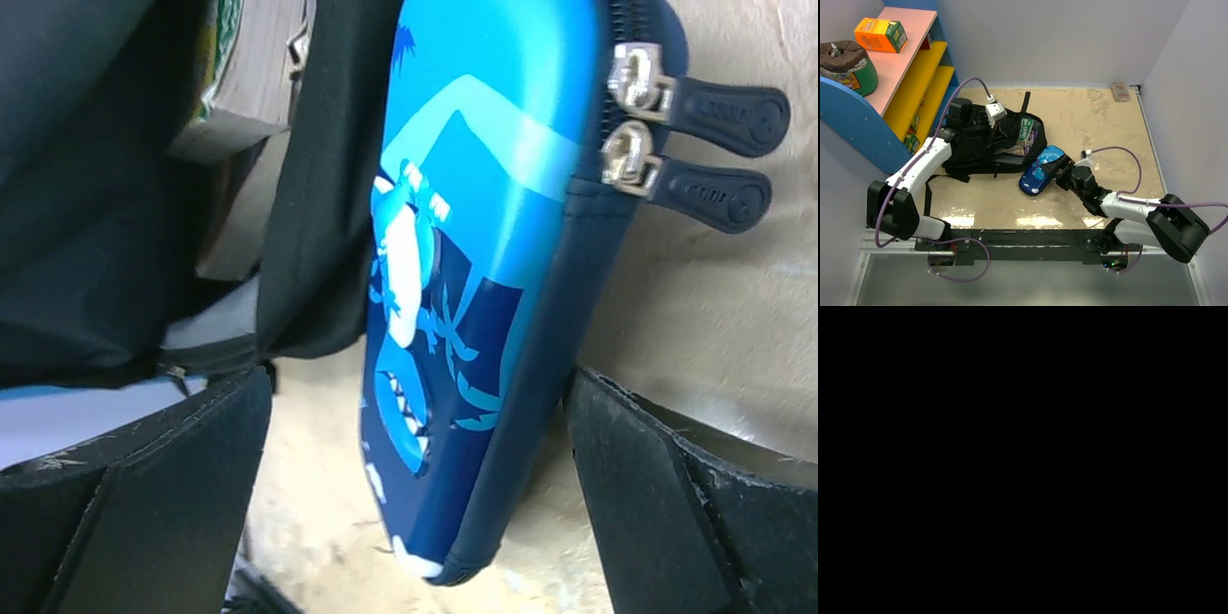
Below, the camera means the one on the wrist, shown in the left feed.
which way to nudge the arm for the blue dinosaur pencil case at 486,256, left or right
right
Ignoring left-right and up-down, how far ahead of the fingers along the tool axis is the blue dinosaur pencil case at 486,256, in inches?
0.2
